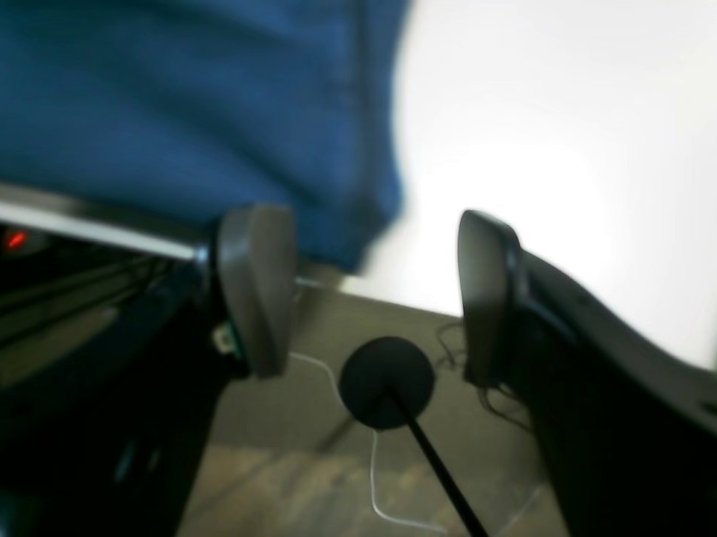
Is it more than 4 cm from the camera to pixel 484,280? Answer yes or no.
yes
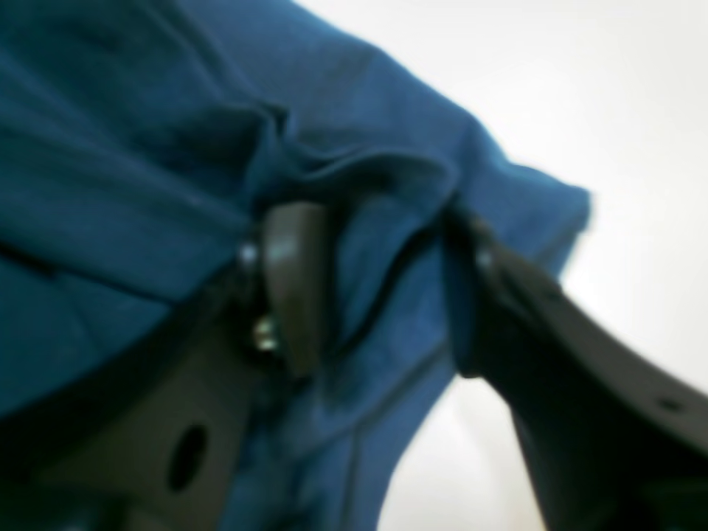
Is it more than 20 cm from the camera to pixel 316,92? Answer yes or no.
no
